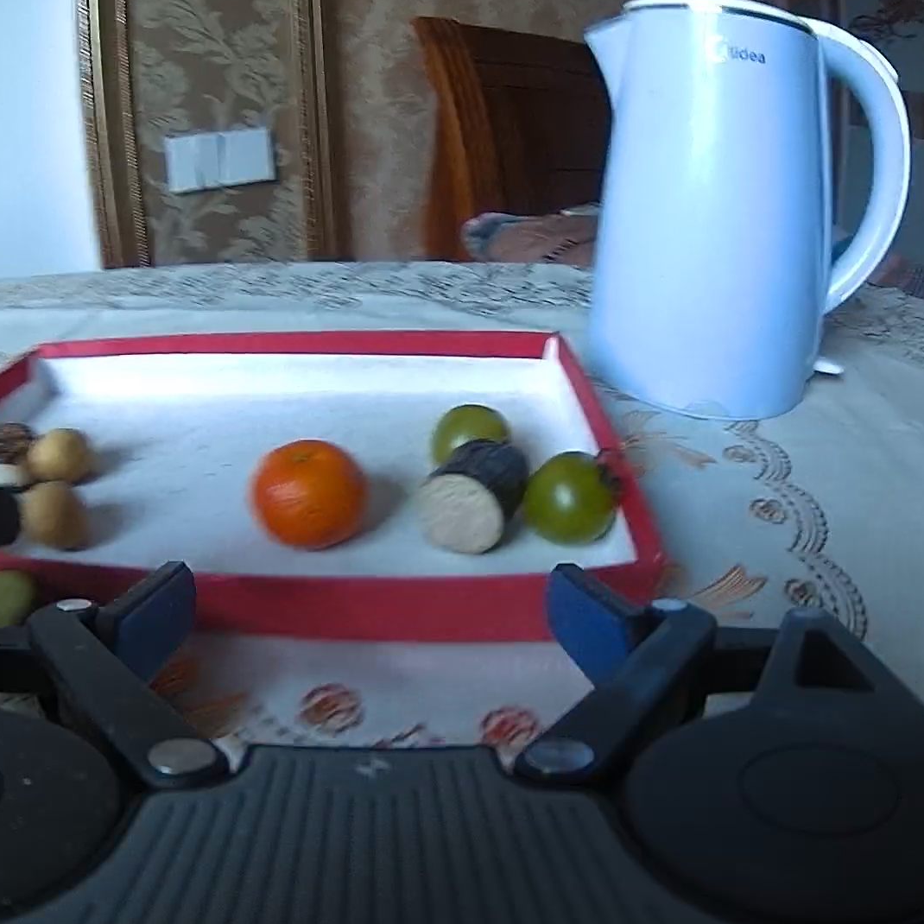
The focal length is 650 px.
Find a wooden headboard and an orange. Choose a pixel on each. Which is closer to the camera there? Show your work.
Wooden headboard: pixel (522, 130), depth ~ 120.3 cm
Orange: pixel (306, 485), depth ~ 23.0 cm
Comparison: 23.0 < 120.3
Closer: orange
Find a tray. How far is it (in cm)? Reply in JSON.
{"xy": [181, 415], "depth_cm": 34.8}
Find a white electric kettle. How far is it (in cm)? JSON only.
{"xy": [714, 287], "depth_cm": 30.8}
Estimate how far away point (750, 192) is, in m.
0.284
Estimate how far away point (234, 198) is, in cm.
102.4
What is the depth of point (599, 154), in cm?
133.7
